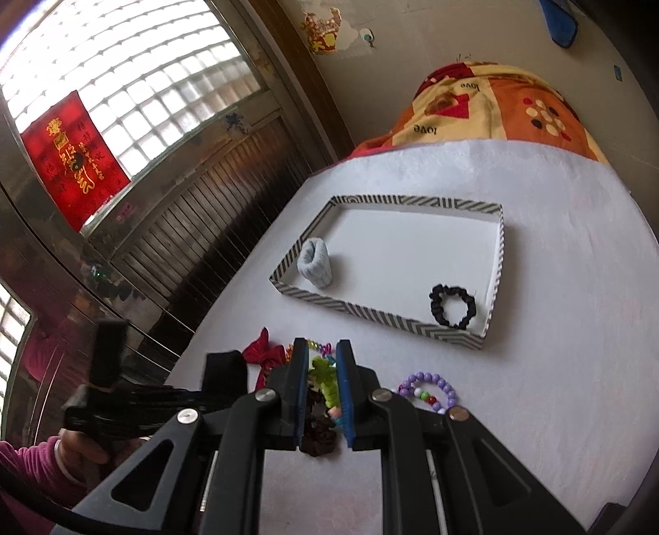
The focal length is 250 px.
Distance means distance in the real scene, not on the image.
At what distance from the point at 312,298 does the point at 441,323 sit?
0.600 ft

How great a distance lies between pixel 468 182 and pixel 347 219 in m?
0.246

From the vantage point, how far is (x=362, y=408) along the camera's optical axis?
7.2 cm

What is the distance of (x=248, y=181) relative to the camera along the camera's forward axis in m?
0.632

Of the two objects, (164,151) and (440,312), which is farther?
(164,151)

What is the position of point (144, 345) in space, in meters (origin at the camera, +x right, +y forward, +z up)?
(-0.402, 0.471, -0.149)

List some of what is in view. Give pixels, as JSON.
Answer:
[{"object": "beaded strand", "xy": [327, 349]}, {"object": "small sticker", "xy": [325, 35]}]

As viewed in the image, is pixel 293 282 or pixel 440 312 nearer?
pixel 440 312

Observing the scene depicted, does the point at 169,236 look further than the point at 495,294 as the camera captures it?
Yes

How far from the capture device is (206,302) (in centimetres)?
59.3

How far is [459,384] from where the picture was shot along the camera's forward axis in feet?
0.732

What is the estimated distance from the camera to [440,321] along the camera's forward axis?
0.872 ft

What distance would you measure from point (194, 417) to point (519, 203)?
1.582ft

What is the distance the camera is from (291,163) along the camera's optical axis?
73.4 cm

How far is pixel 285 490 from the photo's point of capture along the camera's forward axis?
21.6 cm

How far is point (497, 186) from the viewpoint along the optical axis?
1.095ft

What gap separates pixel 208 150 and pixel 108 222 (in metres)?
0.289

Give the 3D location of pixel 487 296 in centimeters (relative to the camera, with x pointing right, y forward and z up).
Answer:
(21.4, 26.6, -1.9)
